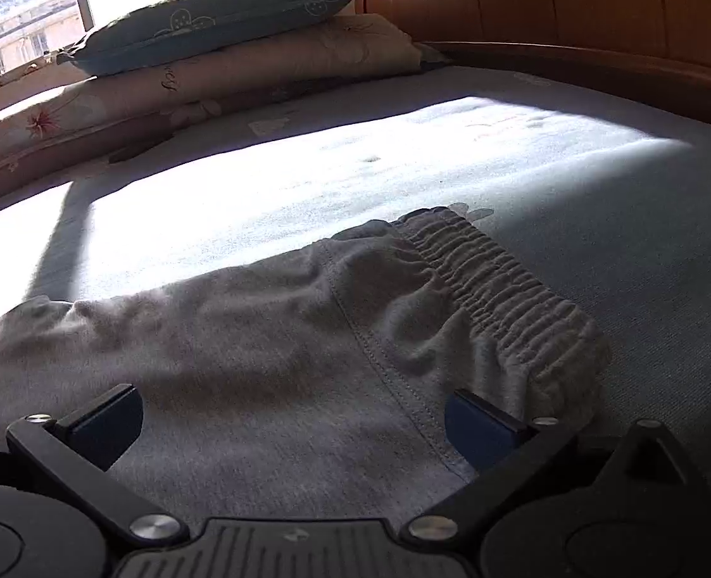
> Which is the more faraway one, the blue-grey bedsheet at (629, 202) or the teal pillow at (211, 18)?
The teal pillow
> What distance separates the gathered elastic waistband at (490, 284) from the camera?
Roughly 0.197 metres
> From where this photo was taken, how far away is the folded floral quilt at (72, 132)?
Roughly 0.890 metres
> I need to know: is the spot at pixel (81, 473) nearer the camera than the spot at pixel (178, 243) is? Yes or no?
Yes
